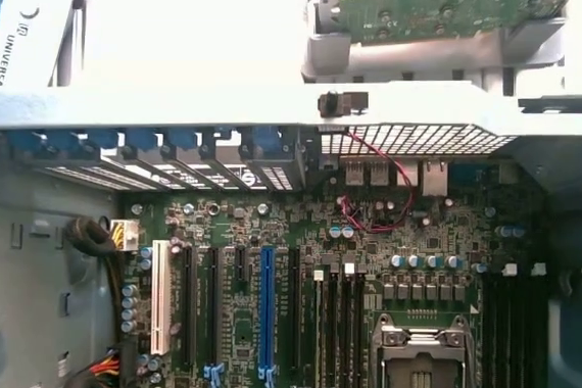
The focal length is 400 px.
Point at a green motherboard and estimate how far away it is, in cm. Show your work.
Location: (282, 291)
Edges: (137, 315), (532, 315)
Apparent size = 532 - 137 = 395 px
Real size ~ 30.1 cm
Depth = focal length * real size / apparent size = 400 * 30.1 / 395 = 30.5 cm
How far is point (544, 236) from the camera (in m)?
0.296
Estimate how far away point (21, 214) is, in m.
0.220
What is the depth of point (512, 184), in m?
0.299
